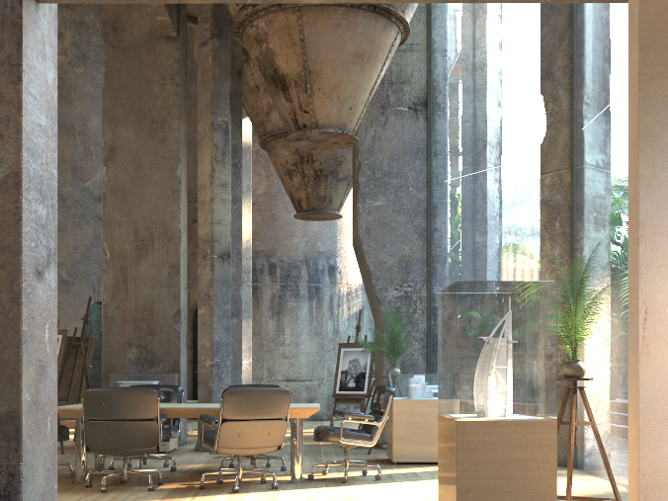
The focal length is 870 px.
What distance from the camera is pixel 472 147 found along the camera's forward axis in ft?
157

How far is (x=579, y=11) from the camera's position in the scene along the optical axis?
24443mm

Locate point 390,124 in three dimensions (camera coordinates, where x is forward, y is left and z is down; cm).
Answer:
(1195, -75, -166)

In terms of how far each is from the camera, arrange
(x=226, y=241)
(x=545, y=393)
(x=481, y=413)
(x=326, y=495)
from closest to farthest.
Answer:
(x=326, y=495) < (x=226, y=241) < (x=481, y=413) < (x=545, y=393)

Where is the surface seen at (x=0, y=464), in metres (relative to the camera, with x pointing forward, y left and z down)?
(4.94, 1.96, 1.25)

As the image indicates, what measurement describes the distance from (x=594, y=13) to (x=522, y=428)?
2097 cm

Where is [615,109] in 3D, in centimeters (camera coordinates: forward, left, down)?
(1339, -415, -205)

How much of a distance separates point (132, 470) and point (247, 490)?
1.02 metres

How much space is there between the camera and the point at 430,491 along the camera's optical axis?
718 cm

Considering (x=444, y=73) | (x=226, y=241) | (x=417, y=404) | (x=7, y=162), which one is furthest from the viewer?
(x=444, y=73)

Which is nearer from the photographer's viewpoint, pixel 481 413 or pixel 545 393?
pixel 481 413

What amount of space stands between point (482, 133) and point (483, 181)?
1.83 meters

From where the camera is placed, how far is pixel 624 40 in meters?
14.1

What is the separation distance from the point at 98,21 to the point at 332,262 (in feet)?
24.4

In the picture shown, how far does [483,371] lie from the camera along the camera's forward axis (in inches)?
1332

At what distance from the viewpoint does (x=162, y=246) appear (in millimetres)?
12143

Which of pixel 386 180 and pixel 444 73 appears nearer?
pixel 386 180

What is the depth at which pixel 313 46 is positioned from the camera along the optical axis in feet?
31.4

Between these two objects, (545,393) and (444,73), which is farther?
(545,393)

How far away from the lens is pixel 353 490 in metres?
7.23

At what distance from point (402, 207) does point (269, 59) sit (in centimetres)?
293

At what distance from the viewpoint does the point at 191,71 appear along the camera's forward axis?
65.9ft

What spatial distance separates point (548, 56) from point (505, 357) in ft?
82.2
